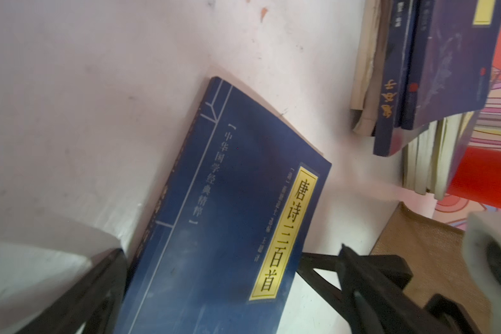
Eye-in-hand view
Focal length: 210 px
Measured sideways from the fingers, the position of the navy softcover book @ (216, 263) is 0.8 centimetres left.
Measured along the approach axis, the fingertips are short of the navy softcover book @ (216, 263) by 2.0 centimetres.
